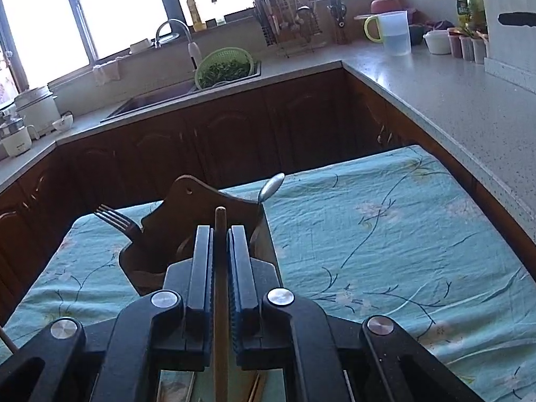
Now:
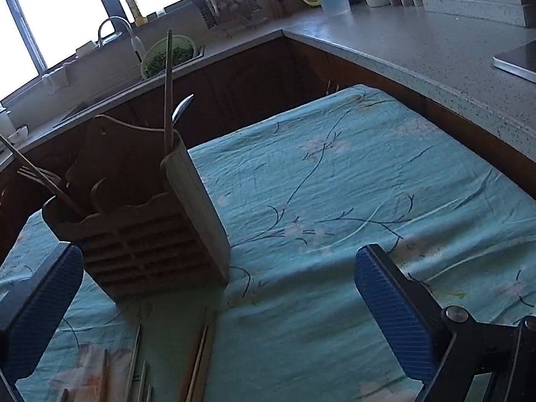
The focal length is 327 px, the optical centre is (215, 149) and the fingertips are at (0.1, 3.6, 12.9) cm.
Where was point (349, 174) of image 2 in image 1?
[398, 249]
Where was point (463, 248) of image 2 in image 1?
[481, 340]
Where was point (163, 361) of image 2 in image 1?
[216, 400]
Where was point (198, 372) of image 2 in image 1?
out of view
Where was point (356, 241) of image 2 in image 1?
[396, 317]
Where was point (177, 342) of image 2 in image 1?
[229, 384]
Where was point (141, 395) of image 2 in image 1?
out of view
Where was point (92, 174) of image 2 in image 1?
[169, 225]
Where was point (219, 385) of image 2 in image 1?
out of view
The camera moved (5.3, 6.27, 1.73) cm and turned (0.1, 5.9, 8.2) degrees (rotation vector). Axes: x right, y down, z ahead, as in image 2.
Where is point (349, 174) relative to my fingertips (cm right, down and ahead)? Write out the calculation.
In image 1: (398, 249)
Lens distortion: too large to triangulate
Estimated depth ≈ 34.2 cm
Right of the camera ≈ 14.9 cm
Down from the camera ≈ 2.8 cm
From the fingertips = (right, down, depth) − fingertips = (14.9, 2.8, 34.2) − (0.1, 3.6, 12.9) = (14.8, -0.8, 21.3) cm
Would the fingertips close on that exact spot? no
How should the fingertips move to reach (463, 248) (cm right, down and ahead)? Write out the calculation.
In image 1: (481, 340)
Lens distortion: too large to triangulate
Estimated depth ≈ 19.1 cm
Right of the camera ≈ 19.3 cm
Down from the camera ≈ 7.7 cm
From the fingertips = (right, down, depth) − fingertips = (19.3, 7.7, 19.1) − (0.1, 3.6, 12.9) = (19.2, 4.1, 6.2) cm
Would the fingertips close on that exact spot? no
